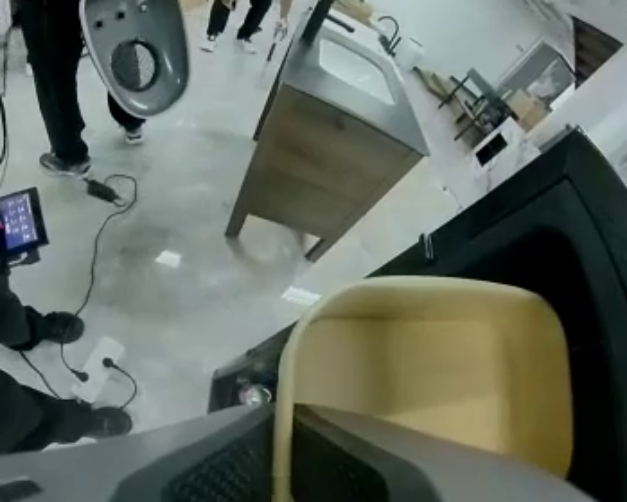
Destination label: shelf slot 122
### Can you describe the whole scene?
A yellow tub sits by a black surface close to the camera, with grey and black gripper parts along the bottom edge. Beyond it, a wooden sink cabinet stands on a shiny pale floor, with people's legs, cables and a power strip to the left. Boxes and furniture can be seen in the background.

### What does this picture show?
It shows a tilted wrist-camera view of a room with a yellow tub in the foreground, a wooden cabinet with a sink, and several people standing around.

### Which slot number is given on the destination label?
Slot 122

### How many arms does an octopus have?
An octopus has eight arms.

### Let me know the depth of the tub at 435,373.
13.6 centimetres.

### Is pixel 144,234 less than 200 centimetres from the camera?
yes

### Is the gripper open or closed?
The gripper looks closed, pinching the rim of the yellow tub.

